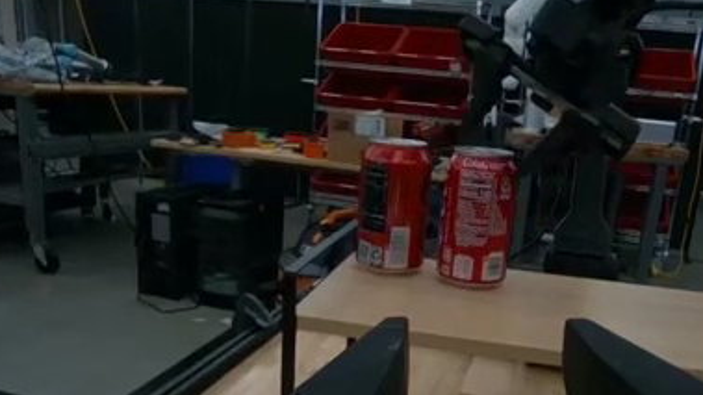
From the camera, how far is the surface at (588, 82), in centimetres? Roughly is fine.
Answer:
49 cm
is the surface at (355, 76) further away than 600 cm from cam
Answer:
no
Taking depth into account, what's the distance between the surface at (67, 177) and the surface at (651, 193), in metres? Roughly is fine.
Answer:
3.21 m
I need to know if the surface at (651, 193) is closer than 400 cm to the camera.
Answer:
yes
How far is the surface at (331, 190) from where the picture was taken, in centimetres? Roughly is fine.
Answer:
343 cm
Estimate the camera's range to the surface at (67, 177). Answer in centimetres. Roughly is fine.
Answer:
376 cm
